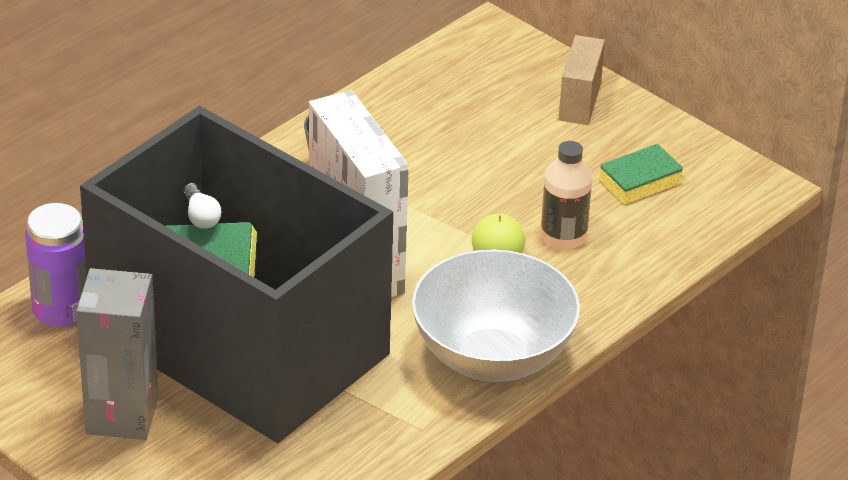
1. is the camera less than 5.6 feet away from the sponge at <641, 173>
Return a boolean.
false
2. what is distance of point <143, 299> to the camera
A rough figure will do.
Looking through the camera, point <143, 299> is about 10 feet away.
3. How far does point <305, 410> sit from the sponge at <641, 173>? A rough figure will do.
The distance of the sponge at <641, 173> from point <305, 410> is about 2 feet.
